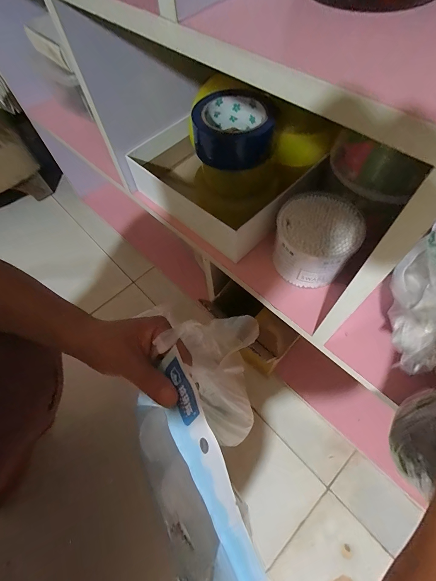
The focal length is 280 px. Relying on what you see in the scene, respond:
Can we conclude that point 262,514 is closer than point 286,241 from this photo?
No

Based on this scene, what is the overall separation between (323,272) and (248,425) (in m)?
0.209

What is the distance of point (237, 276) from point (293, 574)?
47.6 cm

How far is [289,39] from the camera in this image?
0.248 meters

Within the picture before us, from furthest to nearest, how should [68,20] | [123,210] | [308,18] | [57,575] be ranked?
[123,210] > [57,575] > [68,20] > [308,18]

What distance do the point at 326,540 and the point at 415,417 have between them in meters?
0.364

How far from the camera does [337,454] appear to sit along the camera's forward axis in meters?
0.521

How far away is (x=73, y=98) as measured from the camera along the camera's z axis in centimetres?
61.2

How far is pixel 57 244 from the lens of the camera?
0.777 metres

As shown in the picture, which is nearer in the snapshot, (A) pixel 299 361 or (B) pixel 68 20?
(B) pixel 68 20

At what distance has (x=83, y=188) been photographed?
89.7 centimetres

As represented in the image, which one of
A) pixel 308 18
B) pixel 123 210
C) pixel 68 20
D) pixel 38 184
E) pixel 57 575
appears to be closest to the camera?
pixel 308 18

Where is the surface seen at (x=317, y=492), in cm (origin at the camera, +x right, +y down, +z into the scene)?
(17.3, 35.1, 49.2)

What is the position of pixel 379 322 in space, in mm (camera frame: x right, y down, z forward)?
(202, 40, 355)

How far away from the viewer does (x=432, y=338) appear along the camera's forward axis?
0.833ft

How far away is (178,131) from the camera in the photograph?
1.537ft

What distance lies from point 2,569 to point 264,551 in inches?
17.21

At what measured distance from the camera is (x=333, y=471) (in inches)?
20.11

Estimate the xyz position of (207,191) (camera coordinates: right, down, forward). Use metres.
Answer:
(-0.015, -0.145, 0.412)

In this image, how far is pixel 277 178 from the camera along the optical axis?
401 mm

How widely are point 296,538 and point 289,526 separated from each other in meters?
0.019

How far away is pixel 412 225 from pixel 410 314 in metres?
0.144

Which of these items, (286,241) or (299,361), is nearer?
(286,241)
